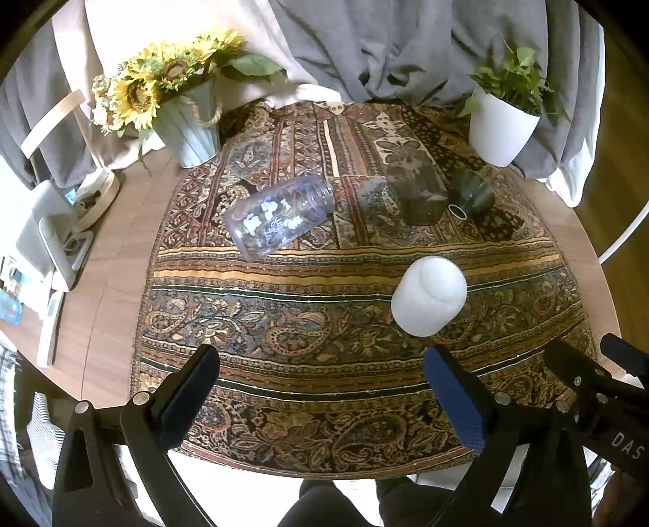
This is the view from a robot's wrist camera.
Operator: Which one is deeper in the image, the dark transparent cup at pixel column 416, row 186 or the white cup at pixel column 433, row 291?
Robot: the dark transparent cup
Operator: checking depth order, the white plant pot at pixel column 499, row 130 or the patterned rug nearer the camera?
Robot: the patterned rug
